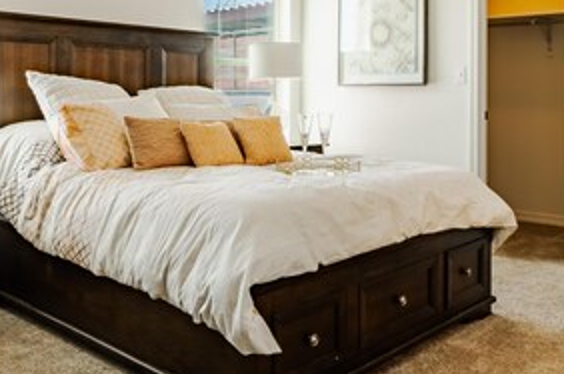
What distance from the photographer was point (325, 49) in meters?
5.35

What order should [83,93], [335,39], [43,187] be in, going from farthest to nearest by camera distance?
1. [335,39]
2. [83,93]
3. [43,187]

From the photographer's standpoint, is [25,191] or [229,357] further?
[25,191]

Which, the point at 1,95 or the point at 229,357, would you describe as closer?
the point at 229,357

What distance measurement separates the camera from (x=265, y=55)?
4558 millimetres

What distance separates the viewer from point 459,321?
313cm

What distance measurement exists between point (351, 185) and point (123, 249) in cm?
89

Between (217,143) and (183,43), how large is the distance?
1.54 metres

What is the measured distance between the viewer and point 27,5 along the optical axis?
12.5 ft

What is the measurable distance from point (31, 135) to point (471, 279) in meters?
2.27

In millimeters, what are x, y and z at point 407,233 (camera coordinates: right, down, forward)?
(499, 174, 2648)

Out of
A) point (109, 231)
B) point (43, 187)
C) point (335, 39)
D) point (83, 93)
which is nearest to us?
point (109, 231)

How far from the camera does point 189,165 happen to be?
10.6 feet

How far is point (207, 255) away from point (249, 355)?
0.33 metres

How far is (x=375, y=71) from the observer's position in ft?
16.5

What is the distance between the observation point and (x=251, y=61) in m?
4.62

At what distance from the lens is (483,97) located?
15.0ft

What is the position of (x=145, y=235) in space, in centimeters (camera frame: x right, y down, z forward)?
(-48, 16, 238)

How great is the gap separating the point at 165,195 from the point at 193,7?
2.64m

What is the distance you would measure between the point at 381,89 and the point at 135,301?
3.05m

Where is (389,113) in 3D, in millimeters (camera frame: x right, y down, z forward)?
(824, -580, 5001)

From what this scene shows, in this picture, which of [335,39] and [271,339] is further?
[335,39]

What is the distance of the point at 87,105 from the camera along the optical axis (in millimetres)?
3191
